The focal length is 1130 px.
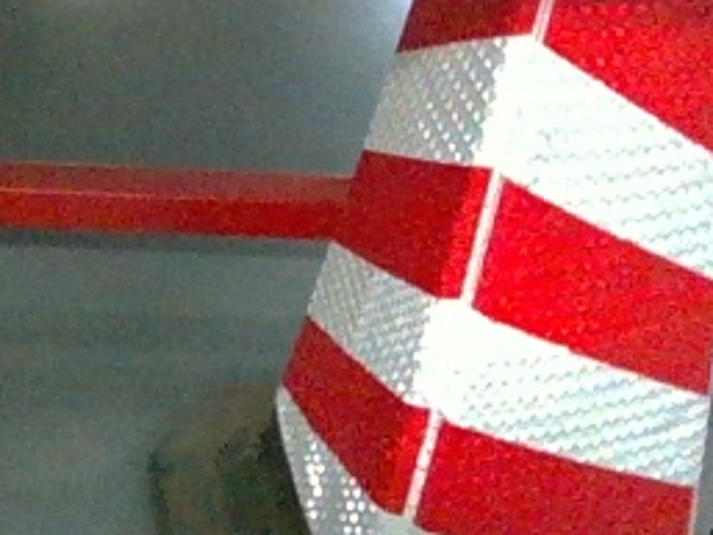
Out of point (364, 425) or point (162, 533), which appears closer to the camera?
point (364, 425)

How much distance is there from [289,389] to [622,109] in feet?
1.06

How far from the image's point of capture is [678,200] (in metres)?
0.54

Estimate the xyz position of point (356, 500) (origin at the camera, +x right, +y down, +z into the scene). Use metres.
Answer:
(-0.002, 0.125, 0.629)

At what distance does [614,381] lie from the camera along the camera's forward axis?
23.14 inches

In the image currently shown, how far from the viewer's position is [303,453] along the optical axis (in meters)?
0.71

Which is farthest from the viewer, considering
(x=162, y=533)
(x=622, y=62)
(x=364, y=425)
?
(x=162, y=533)

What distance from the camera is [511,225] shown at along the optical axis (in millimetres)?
523

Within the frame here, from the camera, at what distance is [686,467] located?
2.082 feet

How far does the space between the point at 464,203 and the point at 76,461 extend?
0.43m

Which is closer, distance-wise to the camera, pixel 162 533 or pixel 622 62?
pixel 622 62

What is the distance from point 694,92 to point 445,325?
154mm

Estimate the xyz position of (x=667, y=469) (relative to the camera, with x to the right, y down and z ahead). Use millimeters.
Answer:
(160, 105, 632)

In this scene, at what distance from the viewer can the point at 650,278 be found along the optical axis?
0.56 meters

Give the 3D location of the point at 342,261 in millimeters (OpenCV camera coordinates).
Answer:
(-9, -4, 657)

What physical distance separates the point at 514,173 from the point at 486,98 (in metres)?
0.04

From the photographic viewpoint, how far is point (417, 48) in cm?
56.6

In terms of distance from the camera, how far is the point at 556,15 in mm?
476

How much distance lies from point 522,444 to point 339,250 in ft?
0.50

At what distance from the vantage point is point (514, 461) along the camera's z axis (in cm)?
59.6

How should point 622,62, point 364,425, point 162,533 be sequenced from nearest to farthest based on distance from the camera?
point 622,62, point 364,425, point 162,533
